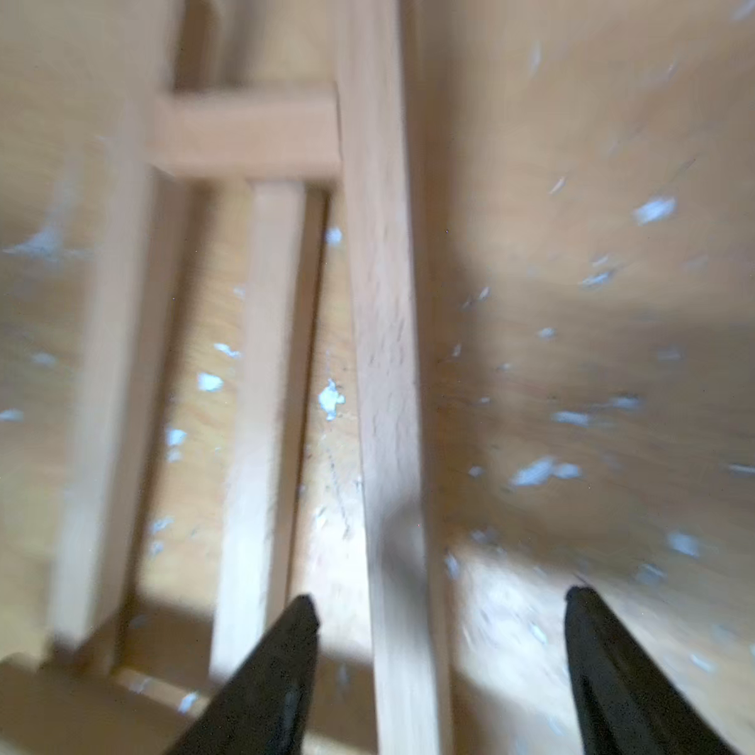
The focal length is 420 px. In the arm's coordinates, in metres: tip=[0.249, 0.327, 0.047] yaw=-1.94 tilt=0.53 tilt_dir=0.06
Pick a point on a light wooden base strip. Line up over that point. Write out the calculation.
Light wooden base strip: at (290, 208)
Where the gripper would land: (476, 545)
Offset right in the image ≈ -0.064 m
Offset up in the image ≈ 0.104 m
Image right, in the arm's axes = (cos(yaw), sin(yaw)) = (cos(-1.94), sin(-1.94)) = (-0.361, -0.933)
Image up, in the arm's axes = (-sin(yaw), cos(yaw)) = (0.933, -0.361)
Move = offset right × image right + offset up × image up = -0.064 × (-0.361, -0.933) + 0.104 × (0.933, -0.361) = (0.120, 0.022) m
Goal = tip + move = (0.249, 0.327) + (0.120, 0.022) = (0.369, 0.349) m
Length of the move = √(0.120² + 0.022²) = 0.122 m
Already lined up (within 0.02 m)? 0.122 ≥ 0.02, so no
